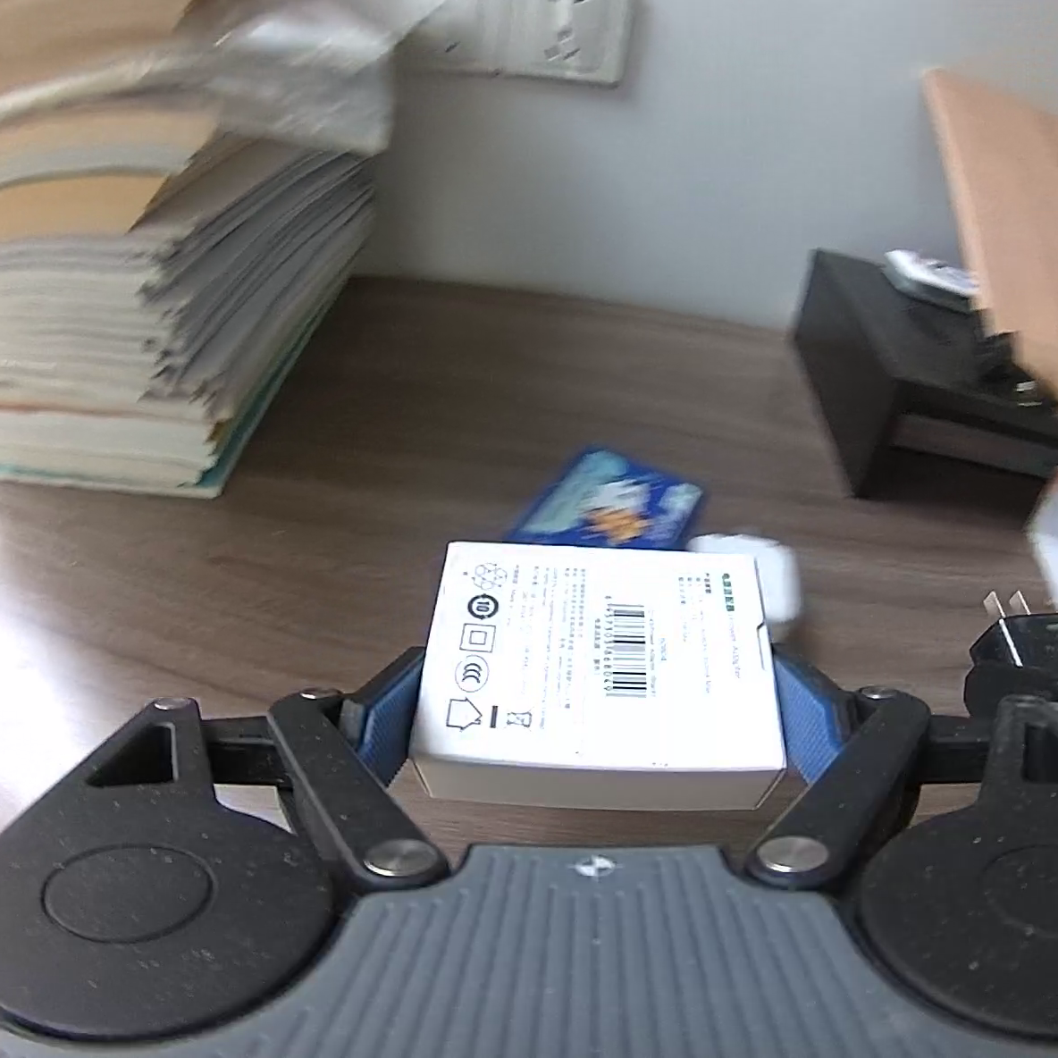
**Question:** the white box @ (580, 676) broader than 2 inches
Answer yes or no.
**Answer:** yes

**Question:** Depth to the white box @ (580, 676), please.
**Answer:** The depth is 13.1 centimeters.

